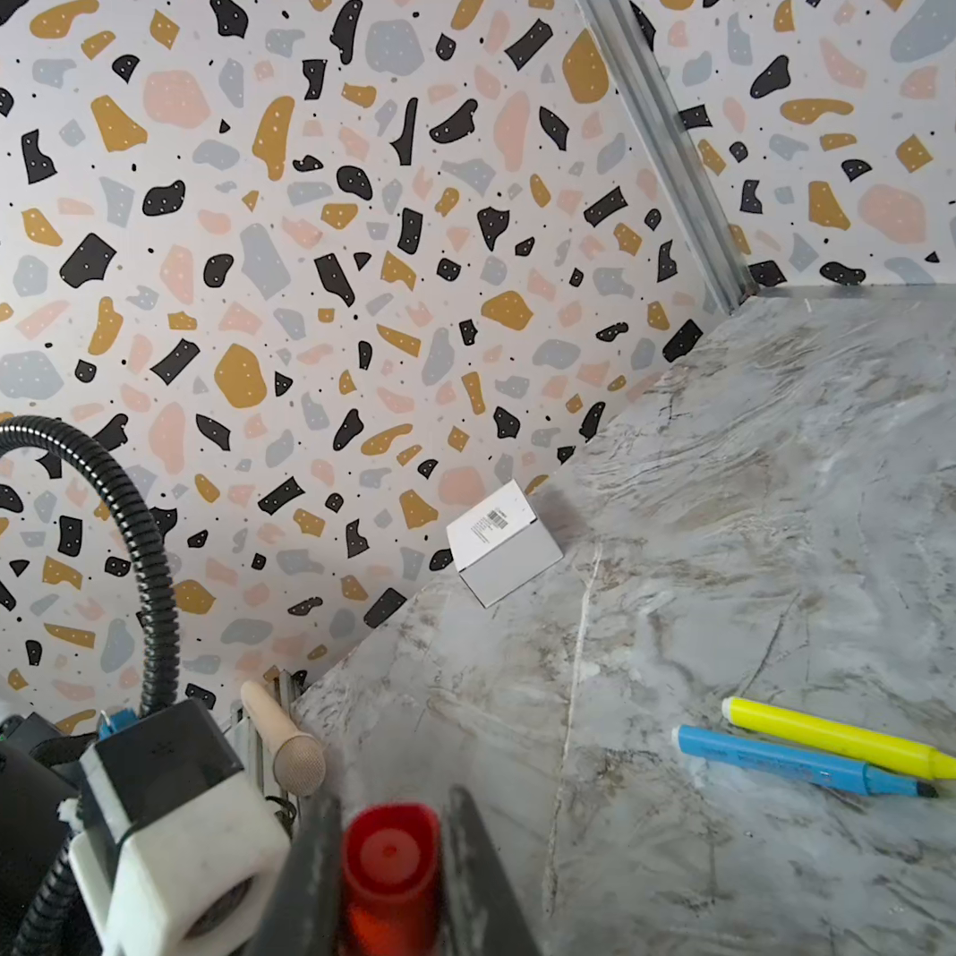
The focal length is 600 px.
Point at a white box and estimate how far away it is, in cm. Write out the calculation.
Position in the image: (502, 542)
Opposite edges: (459, 571), (538, 518)
Apparent size = √((538 − 459)² + (571 − 518)²) = 95 px
Physical size ≈ 8.8 cm
Depth = focal length × physical size / apparent size = 600 × 8.8 / 95 = 55.6 cm
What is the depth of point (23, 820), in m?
0.193
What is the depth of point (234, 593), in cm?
73.0
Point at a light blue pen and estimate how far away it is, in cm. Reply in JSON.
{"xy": [830, 770], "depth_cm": 30.4}
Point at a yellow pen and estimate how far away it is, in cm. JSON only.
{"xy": [890, 752], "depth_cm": 29.5}
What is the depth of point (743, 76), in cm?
57.8
